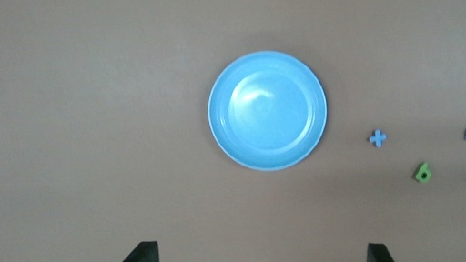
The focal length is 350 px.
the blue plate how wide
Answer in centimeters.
roughly 19.8 centimetres
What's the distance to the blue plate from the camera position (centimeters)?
61.4 centimetres.
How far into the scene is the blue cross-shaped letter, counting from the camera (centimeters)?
62.1 centimetres from the camera.
